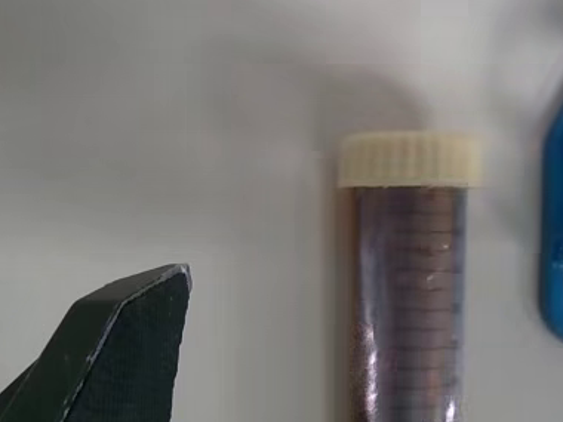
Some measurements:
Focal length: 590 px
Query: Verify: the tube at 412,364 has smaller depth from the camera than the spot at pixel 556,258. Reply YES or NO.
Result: YES
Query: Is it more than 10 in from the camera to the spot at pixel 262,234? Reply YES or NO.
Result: NO
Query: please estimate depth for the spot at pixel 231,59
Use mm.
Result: 150 mm
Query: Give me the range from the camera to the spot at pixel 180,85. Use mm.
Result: 147 mm
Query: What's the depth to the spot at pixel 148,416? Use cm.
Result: 8.2 cm
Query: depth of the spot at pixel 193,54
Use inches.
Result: 5.8 in
